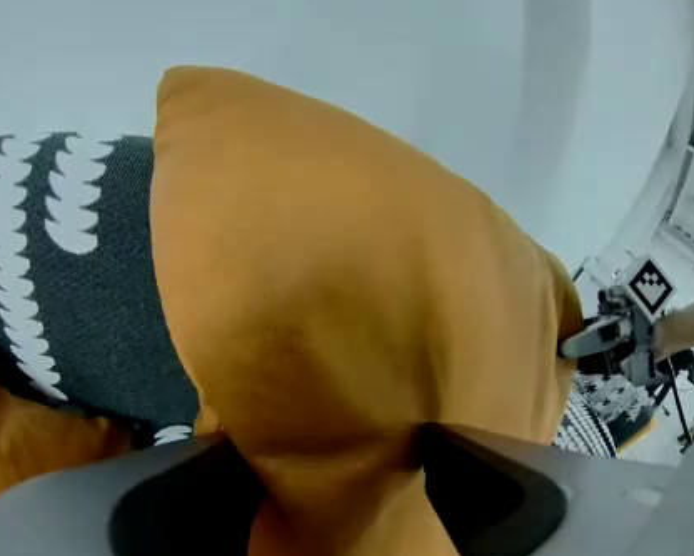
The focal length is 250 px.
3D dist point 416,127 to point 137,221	0.332 m
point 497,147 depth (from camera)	0.378 m
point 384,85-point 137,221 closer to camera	point 137,221
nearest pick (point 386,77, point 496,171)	point 386,77
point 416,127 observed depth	0.309 m
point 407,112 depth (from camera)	0.293 m
